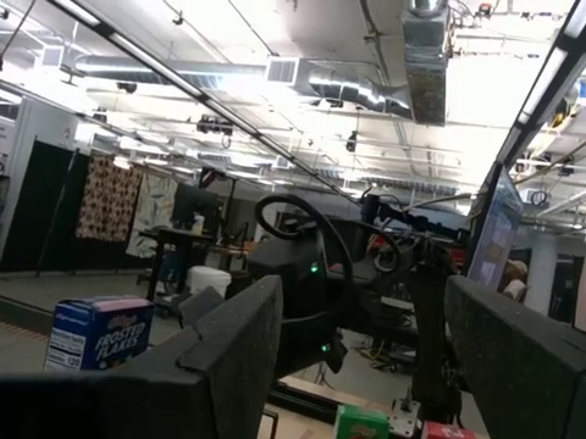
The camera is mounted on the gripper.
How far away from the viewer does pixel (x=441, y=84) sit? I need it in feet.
It's about 10.9 ft away.
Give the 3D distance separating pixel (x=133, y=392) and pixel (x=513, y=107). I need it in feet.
Around 14.4 ft.
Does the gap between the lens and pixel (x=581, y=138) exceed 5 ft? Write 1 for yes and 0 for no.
1
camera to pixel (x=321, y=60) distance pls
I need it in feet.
Estimated at 12.7 ft.
